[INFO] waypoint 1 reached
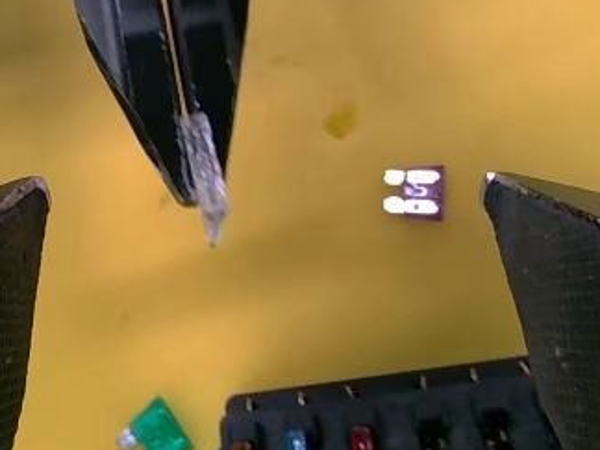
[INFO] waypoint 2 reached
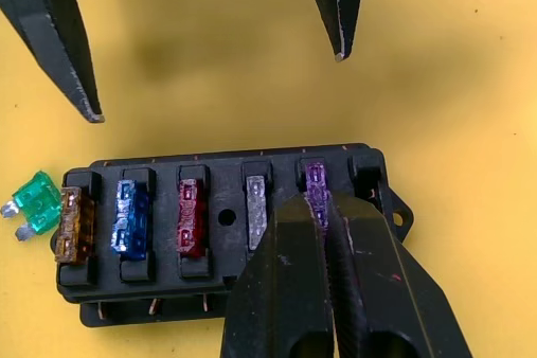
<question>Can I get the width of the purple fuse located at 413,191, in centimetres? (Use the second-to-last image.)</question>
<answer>1.6</answer>
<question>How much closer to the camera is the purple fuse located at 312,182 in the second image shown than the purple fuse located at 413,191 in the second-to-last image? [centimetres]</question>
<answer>12.0</answer>
